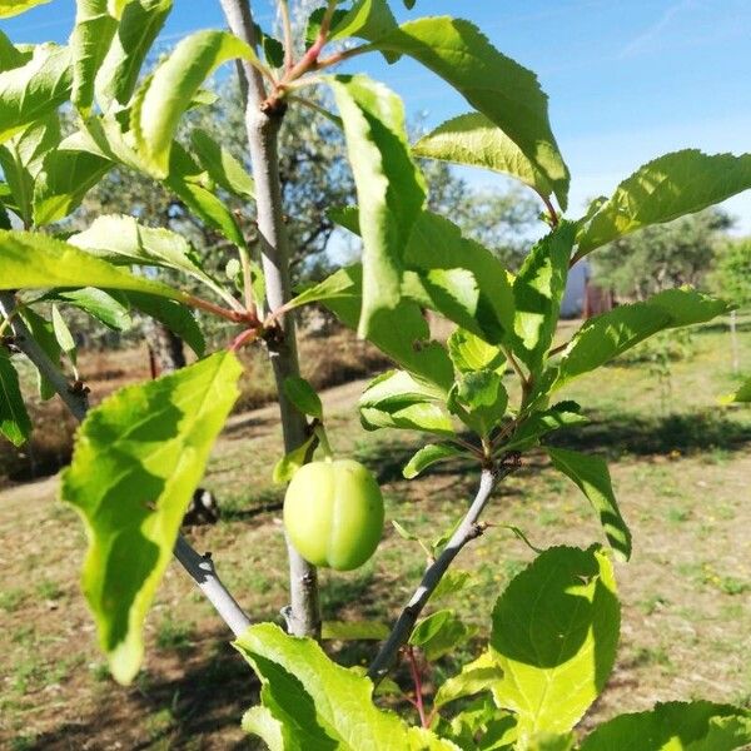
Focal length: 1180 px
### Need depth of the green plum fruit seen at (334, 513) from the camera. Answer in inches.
I'd say 14.2 inches.

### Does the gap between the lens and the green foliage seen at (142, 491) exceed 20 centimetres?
Yep

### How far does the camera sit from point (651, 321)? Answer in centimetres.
40.2 centimetres from the camera.

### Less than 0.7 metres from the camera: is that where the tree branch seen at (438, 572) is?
Yep

